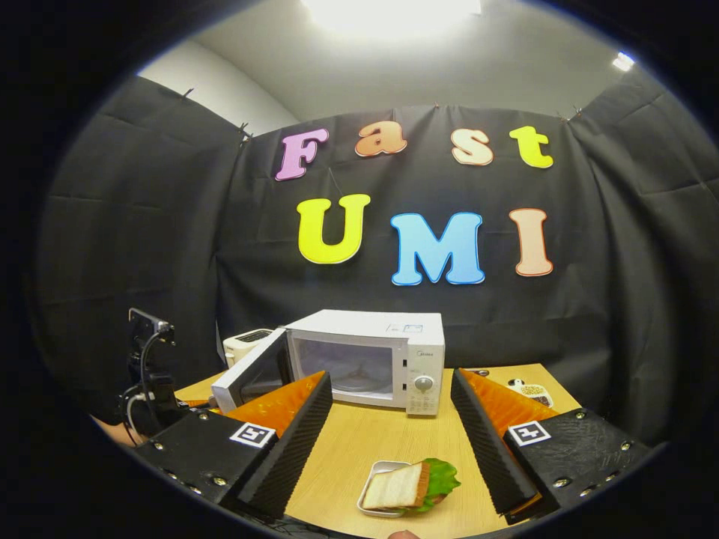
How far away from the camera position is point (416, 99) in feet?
6.291

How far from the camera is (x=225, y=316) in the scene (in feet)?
3.673

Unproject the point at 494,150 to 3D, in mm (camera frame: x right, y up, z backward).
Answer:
(558, 591, -800)

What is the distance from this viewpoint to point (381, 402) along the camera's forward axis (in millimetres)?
515

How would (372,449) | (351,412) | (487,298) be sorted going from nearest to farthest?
(372,449), (351,412), (487,298)

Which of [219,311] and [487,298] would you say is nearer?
[487,298]

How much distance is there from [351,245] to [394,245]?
6.57 inches

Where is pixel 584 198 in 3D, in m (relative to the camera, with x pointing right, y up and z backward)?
(0.917, 0.356, -0.630)

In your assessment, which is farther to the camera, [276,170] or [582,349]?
[276,170]

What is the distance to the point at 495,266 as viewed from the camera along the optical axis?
0.774 meters

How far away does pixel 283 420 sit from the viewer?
8.9 cm

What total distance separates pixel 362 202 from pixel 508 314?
2.457 ft

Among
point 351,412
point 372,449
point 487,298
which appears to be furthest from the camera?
point 487,298

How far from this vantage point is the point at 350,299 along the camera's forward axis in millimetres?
928

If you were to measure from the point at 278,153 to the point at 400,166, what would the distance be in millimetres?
687

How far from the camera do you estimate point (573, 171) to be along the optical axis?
65.5 centimetres

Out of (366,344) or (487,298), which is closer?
(366,344)

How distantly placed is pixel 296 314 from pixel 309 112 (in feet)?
8.491

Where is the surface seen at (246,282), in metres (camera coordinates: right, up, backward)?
(-0.553, -0.069, -1.087)

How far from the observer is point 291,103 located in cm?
200.8

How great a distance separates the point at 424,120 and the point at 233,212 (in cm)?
111.5

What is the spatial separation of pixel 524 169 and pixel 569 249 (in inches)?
16.63

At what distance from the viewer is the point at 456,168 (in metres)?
0.846
